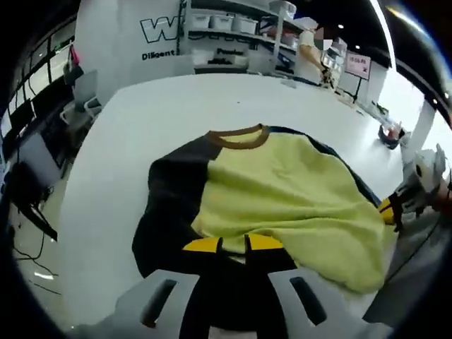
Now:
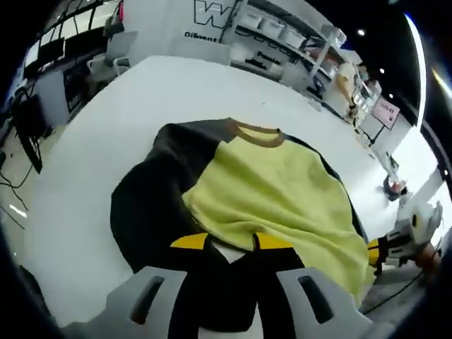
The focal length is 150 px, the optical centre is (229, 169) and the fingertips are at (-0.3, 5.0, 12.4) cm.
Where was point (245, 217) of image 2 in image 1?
[253, 225]
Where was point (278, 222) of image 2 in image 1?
[284, 219]
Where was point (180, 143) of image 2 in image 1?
[172, 179]
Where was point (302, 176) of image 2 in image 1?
[296, 165]
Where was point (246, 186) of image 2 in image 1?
[246, 196]
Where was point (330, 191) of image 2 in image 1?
[327, 169]
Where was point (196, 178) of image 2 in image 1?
[198, 205]
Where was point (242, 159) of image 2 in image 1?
[235, 170]
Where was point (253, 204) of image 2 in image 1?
[257, 210]
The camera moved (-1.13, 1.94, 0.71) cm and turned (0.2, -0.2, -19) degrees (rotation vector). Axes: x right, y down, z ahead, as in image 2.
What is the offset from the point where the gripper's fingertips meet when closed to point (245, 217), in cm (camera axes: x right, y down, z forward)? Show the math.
In image 1: (253, 225)
Lens distortion: too large to triangulate
Depth by eye ≈ 14.7 cm
Right of the camera ≈ 1.7 cm
Down from the camera ≈ 4.9 cm
From the fingertips = (right, down, depth) - fingertips = (1.7, 4.9, 14.7) - (-0.3, 5.0, 12.4) = (2.0, -0.1, 2.3) cm
Would the fingertips close on that exact spot? no
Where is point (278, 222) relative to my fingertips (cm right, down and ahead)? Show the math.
In image 1: (284, 219)
Lens distortion: too large to triangulate
Depth by eye ≈ 15.8 cm
Right of the camera ≈ 5.7 cm
Down from the camera ≈ 6.1 cm
From the fingertips = (right, down, depth) - fingertips = (5.7, 6.1, 15.8) - (-0.3, 5.0, 12.4) = (6.0, 1.1, 3.4) cm
Would the fingertips close on that exact spot? no
